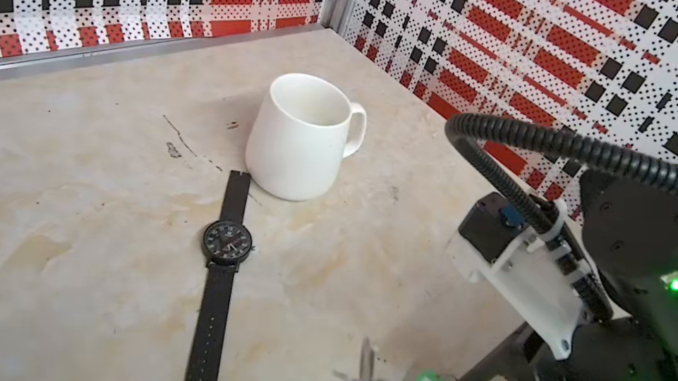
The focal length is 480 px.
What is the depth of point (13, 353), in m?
0.289
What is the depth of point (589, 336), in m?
0.262
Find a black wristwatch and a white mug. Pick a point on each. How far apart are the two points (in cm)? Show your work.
Black wristwatch: at (228, 242), depth ≈ 39.3 cm
White mug: at (298, 148), depth ≈ 42.6 cm
Difference across the image ≈ 9.0 cm
Depth difference = 42.6 − 39.3 = 3.3 cm
Total distance = √(difference across the image² + depth difference²) = √(9.0² + 3.3²) = 9.6 cm
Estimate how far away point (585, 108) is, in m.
0.635
